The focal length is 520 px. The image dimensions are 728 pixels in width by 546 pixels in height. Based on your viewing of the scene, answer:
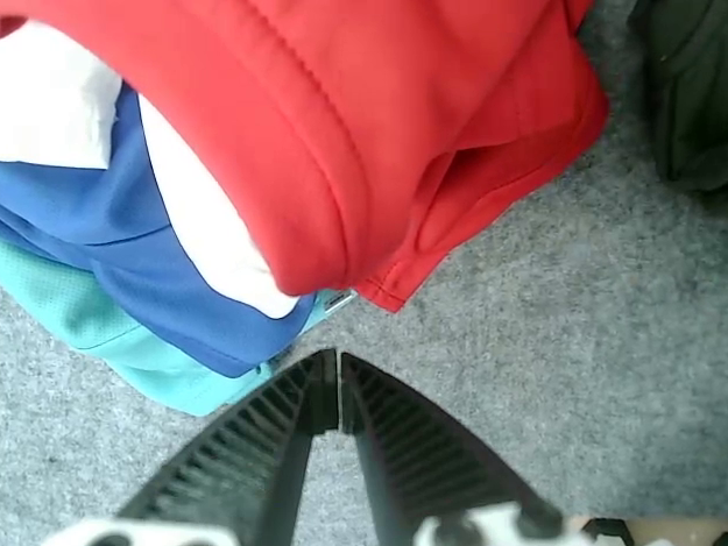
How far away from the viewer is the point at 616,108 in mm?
207

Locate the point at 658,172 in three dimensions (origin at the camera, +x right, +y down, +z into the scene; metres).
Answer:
(0.113, -0.038, 0.203)

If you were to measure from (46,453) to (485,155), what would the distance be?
0.28 meters

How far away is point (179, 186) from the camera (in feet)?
0.40

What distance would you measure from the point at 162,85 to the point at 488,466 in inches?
3.47

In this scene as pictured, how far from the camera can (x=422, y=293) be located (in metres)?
0.23

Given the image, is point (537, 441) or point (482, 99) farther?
point (537, 441)

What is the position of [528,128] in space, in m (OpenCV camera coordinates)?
(0.052, -0.045, 0.166)

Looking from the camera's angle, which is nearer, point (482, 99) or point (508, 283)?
point (482, 99)

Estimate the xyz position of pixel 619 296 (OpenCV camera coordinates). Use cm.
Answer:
(10.6, 1.0, 21.9)

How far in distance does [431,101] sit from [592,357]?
6.36 inches

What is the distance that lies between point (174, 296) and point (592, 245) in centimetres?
16.7

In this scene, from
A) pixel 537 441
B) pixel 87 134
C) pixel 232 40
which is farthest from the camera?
pixel 537 441

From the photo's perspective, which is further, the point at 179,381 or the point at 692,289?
the point at 179,381

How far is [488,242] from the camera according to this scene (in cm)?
22.5

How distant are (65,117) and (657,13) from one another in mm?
196

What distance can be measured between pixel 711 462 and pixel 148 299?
0.788ft

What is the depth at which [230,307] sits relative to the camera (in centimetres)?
19.1

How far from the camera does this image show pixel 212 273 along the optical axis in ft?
0.49

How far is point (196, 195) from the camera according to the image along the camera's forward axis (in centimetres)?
12.0

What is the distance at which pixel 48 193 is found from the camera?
0.16 metres

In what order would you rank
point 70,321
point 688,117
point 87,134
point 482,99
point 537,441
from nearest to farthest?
1. point 482,99
2. point 87,134
3. point 688,117
4. point 70,321
5. point 537,441

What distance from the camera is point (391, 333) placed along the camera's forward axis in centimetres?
24.0
